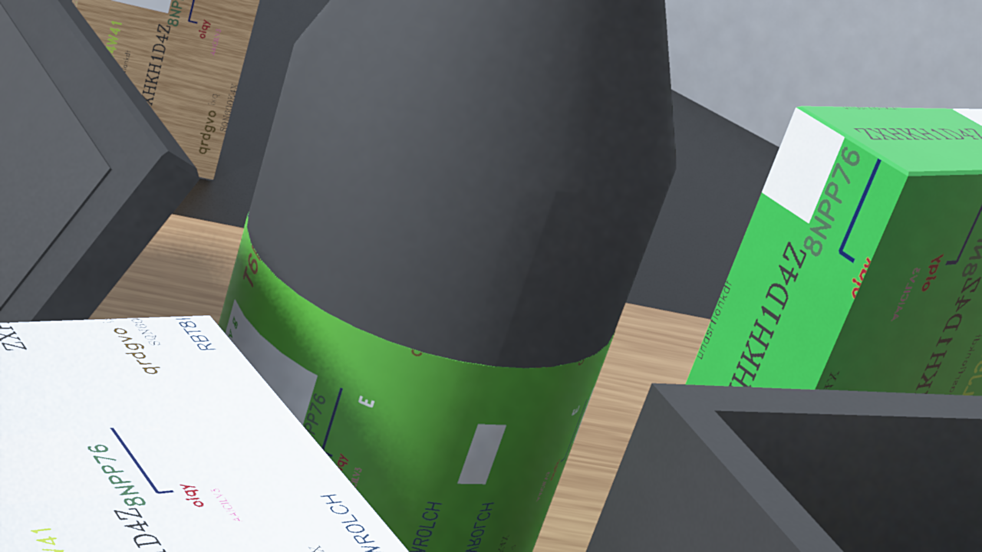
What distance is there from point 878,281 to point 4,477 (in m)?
0.26

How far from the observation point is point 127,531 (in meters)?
0.22

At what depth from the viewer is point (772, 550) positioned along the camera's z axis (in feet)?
0.83

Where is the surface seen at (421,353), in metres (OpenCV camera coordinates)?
(-0.012, 0.014, 0.312)

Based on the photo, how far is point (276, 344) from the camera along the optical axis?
1.061ft

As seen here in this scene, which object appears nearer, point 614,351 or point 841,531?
point 841,531

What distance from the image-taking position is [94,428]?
23.4cm

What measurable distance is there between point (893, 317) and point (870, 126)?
4.9 cm

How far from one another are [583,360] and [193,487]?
0.12 m

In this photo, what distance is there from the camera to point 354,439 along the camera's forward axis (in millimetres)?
321

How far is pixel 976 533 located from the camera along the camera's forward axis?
1.070 ft

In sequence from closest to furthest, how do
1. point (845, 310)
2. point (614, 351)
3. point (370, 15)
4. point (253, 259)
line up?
point (370, 15) → point (253, 259) → point (845, 310) → point (614, 351)

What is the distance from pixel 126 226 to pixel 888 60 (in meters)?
3.48

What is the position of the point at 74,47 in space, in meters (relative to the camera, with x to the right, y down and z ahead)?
(-0.072, -0.039, 0.301)

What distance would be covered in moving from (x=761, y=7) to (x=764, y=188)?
3416mm

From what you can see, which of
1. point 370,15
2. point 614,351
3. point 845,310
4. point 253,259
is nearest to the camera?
point 370,15

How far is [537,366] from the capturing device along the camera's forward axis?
0.32 m

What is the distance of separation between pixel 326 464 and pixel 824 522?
104mm

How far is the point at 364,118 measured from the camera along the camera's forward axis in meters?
0.30

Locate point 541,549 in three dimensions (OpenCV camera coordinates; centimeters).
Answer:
(1.6, 8.6, 55.0)

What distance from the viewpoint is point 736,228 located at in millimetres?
3260
